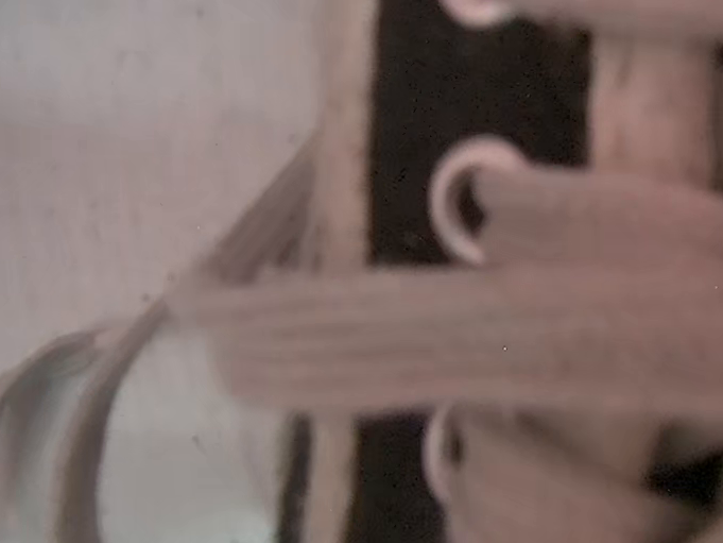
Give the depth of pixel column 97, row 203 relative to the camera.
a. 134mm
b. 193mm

a

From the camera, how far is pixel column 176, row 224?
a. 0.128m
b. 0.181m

a

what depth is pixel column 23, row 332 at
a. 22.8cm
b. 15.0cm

b

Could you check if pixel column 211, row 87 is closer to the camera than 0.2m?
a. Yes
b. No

a

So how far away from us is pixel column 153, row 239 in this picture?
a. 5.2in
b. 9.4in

a

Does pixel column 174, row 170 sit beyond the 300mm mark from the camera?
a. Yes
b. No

b

